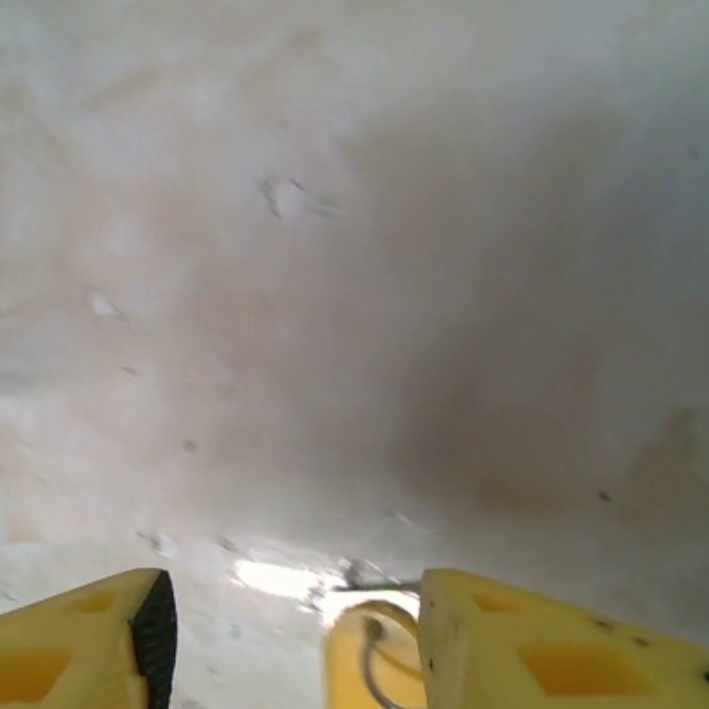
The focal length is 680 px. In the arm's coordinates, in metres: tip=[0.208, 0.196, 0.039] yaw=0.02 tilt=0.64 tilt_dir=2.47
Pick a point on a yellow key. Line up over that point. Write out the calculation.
Yellow key: pixel (360, 675)
Going straight down, the gripper lands at: (384, 532)
Gap right in the picture ≈ -0.004 m
Gap up in the picture ≈ -0.028 m
Picture right, in the arm's axes = (cos(yaw), sin(yaw)) = (cos(0.02), sin(0.02)) = (1.000, 0.020)
Picture up, in the arm's axes = (-sin(yaw), cos(yaw)) = (-0.020, 1.000)
Move = gap right × picture right + gap up × picture up = -0.004 × (1.000, 0.020) + (-0.028) × (-0.020, 1.000) = (-0.003, -0.028) m
Goal = tip + move = (0.208, 0.196) + (-0.003, -0.028) = (0.205, 0.168) m
Distance to move = √((-0.003)² + (-0.028)²) = 0.028 m
Already lined up (within 0.02 m)? 0.028 ≥ 0.02, so no
